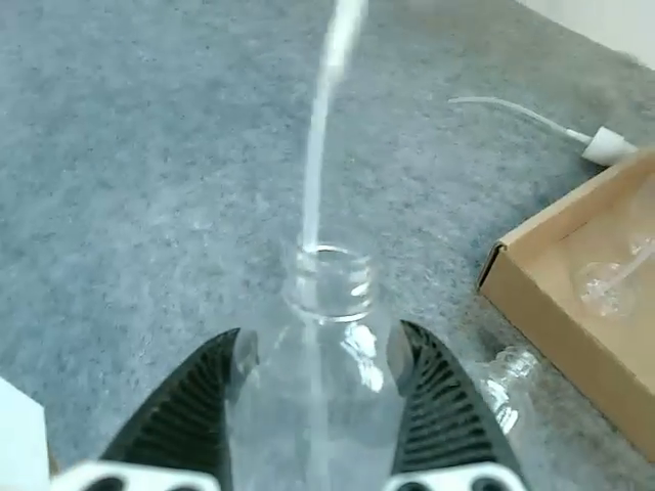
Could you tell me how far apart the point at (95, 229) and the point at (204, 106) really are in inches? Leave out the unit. 5.0
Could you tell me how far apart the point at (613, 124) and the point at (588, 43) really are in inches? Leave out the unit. 4.7
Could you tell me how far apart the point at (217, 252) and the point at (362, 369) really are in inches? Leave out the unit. 6.7
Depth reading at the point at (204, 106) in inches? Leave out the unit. 13.7
